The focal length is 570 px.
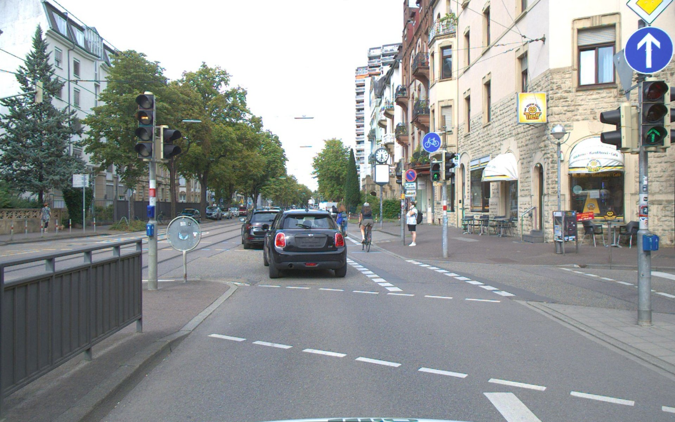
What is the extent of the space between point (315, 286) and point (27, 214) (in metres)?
29.9

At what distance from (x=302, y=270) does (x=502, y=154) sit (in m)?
15.2

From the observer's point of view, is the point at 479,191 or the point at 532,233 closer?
the point at 532,233

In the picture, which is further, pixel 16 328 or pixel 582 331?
pixel 582 331

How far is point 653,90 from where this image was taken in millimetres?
18591

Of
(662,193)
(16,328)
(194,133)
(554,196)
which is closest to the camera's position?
(16,328)

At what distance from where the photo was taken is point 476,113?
2987 centimetres

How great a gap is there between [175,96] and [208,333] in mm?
40146

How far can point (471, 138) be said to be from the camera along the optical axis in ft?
102

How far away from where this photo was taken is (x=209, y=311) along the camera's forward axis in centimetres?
818

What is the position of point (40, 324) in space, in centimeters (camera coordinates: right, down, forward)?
(-223, 82, 420)

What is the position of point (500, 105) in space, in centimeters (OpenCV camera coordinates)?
(716, -442, 2582)

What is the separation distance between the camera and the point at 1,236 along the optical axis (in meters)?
30.9

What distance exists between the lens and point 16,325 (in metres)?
3.85

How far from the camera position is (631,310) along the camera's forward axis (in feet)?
28.2

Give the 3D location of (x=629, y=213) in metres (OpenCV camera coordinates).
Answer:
(9.56, 0.18, 18.97)

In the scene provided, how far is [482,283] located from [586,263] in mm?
4859

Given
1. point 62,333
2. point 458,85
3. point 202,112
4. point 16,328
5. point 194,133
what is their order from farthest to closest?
point 202,112 > point 194,133 > point 458,85 > point 62,333 > point 16,328

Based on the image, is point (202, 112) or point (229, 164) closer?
point (202, 112)

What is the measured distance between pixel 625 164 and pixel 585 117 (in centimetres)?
201

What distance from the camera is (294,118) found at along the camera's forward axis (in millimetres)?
49580

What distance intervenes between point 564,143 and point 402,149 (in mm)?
38101

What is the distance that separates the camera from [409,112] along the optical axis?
5318 centimetres
